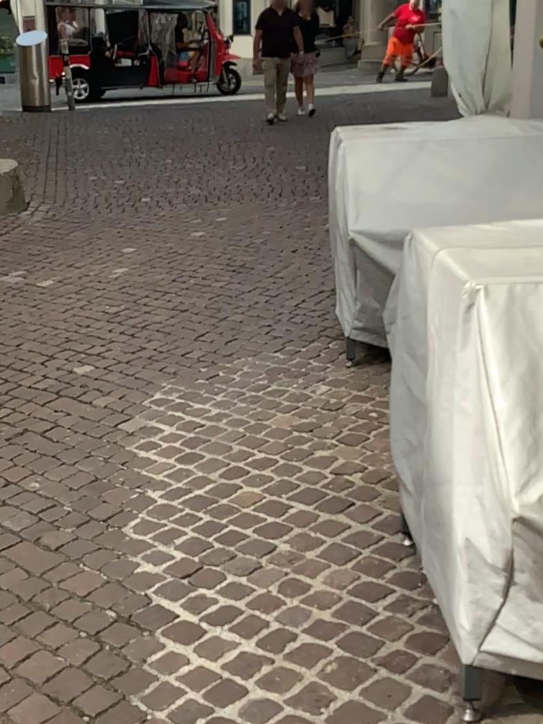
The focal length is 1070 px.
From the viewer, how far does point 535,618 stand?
213 centimetres

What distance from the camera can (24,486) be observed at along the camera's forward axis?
366cm

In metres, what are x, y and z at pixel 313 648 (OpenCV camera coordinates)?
(0.10, 0.70, 2.60)

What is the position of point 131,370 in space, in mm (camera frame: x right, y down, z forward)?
(-627, 38, 4738)

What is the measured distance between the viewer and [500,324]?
6.87 feet

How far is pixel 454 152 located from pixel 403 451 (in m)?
2.12

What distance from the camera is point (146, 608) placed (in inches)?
112

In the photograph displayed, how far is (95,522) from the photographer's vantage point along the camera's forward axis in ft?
11.0

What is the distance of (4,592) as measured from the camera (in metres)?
2.97

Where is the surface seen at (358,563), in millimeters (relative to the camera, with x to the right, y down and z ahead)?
(241, 559, 2995)

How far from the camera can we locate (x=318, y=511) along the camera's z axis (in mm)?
3316

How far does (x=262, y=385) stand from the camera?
442 centimetres

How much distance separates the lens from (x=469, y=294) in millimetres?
2169
